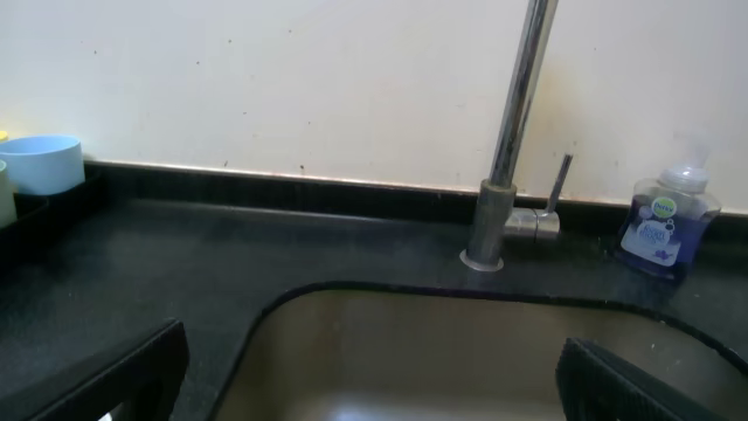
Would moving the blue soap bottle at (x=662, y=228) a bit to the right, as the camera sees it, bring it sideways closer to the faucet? No.
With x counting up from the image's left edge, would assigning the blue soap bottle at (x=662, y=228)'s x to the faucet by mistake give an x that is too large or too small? Too large.
